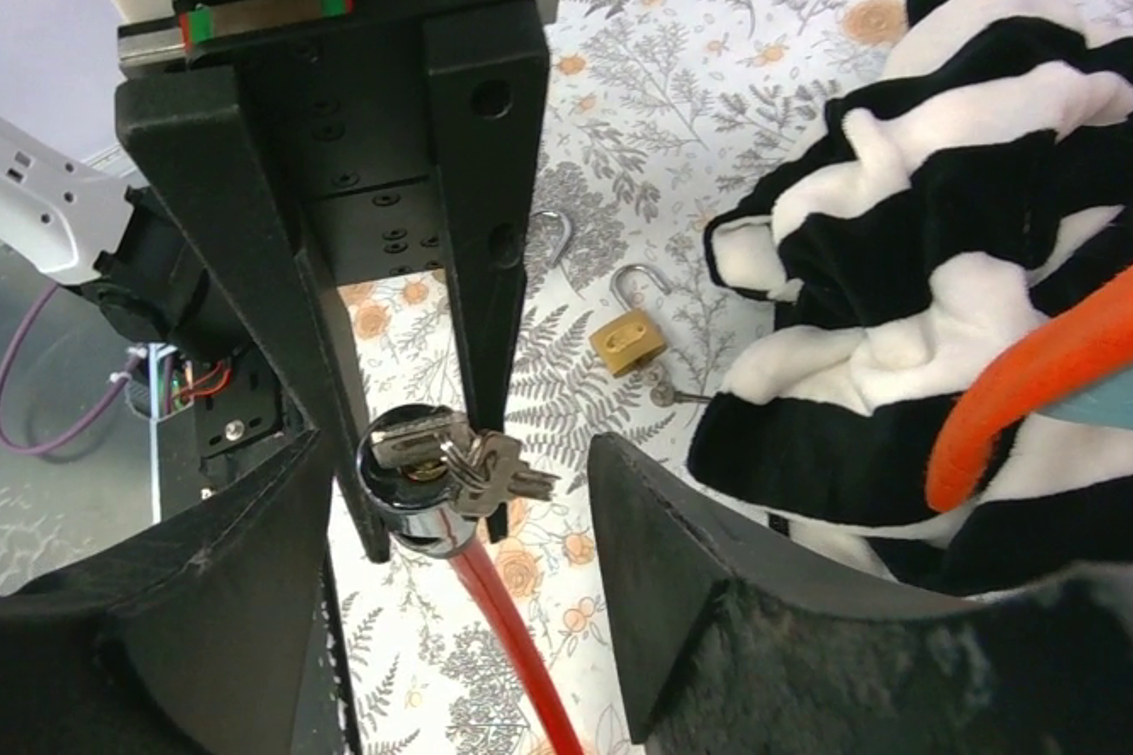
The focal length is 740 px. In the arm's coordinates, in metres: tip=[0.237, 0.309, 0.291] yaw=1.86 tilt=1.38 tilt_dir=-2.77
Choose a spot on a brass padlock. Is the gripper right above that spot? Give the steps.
Brass padlock: at (630, 342)
Spot straight below the gripper: (460, 445)
Gap right in the picture ≈ 0.001 m
Gap up in the picture ≈ 0.160 m
Picture right, in the arm's axes = (cos(yaw), sin(yaw)) = (cos(1.86), sin(1.86)) = (-0.285, 0.958)
Picture up, in the arm's axes = (-sin(yaw), cos(yaw)) = (-0.958, -0.285)
Move = gap right × picture right + gap up × picture up = 0.001 × (-0.285, 0.958) + 0.160 × (-0.958, -0.285) = (-0.154, -0.045) m
Goal = tip + move = (0.237, 0.309) + (-0.154, -0.045) = (0.083, 0.264) m
Length of the move = √((-0.154)² + (-0.045)²) = 0.160 m
Lined up (within 0.02 m)? 0.160 ≥ 0.02, so no
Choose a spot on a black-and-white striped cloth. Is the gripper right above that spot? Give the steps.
Black-and-white striped cloth: at (931, 232)
Spot straight below the gripper: (460, 445)
Gap right in the picture ≈ 0.147 m
Gap up in the picture ≈ 0.142 m
Picture right, in the arm's axes = (cos(yaw), sin(yaw)) = (cos(1.86), sin(1.86)) = (-0.285, 0.958)
Picture up, in the arm's axes = (-sin(yaw), cos(yaw)) = (-0.958, -0.285)
Move = gap right × picture right + gap up × picture up = 0.147 × (-0.285, 0.958) + 0.142 × (-0.958, -0.285) = (-0.178, 0.100) m
Goal = tip + move = (0.237, 0.309) + (-0.178, 0.100) = (0.059, 0.409) m
Length of the move = √((-0.178)² + 0.100²) = 0.204 m
Lined up (within 0.02 m)? 0.204 ≥ 0.02, so no
